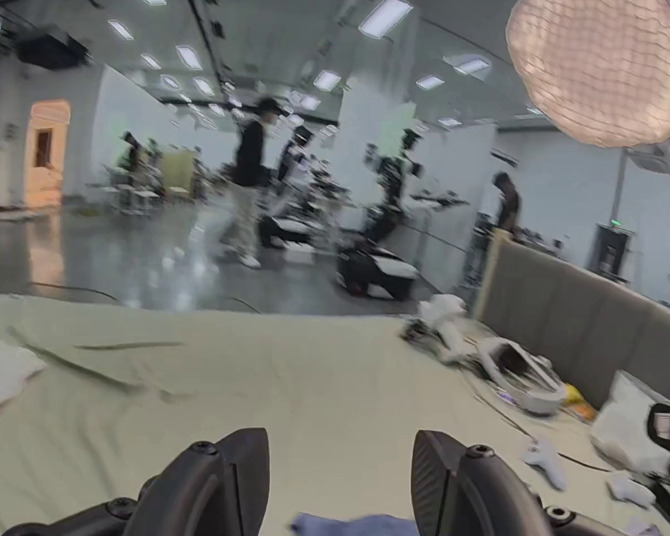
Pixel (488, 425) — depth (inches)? 22.9 inches
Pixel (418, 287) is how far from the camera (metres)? 3.346 metres
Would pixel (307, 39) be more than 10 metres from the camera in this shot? no
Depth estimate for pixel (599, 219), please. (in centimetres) 514.7 centimetres
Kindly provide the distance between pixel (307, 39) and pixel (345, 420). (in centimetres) 761.0 centimetres
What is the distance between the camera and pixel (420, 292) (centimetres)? 318.1 centimetres
